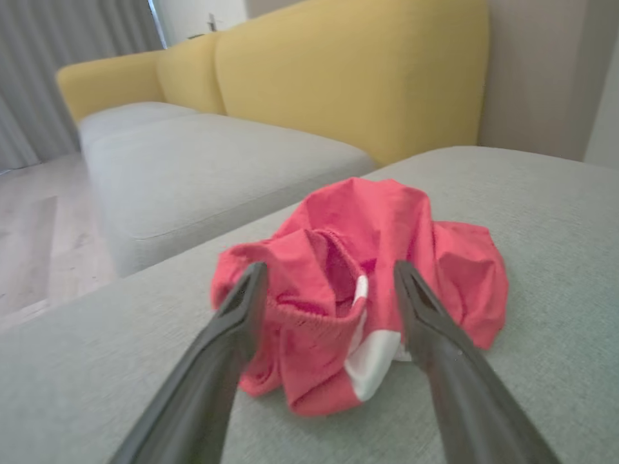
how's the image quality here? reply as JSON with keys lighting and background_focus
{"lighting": "soft and fairly even", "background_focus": "slightly blurry"}
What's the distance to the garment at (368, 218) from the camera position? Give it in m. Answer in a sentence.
The range from the camera to the garment at (368, 218) is 0.235 meters.
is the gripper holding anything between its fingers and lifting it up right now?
No, nothing is lifted.
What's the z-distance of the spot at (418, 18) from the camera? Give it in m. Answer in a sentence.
The picture puts the spot at (418, 18) at a depth of 0.609 meters.
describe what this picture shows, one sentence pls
Two dark gripper fingers point toward a crumpled pinkish-red cloth with a white band on a grey surface, with a yellow and grey sofa behind it.
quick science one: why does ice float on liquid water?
Ice is less dense than liquid water because water expands when it freezes.
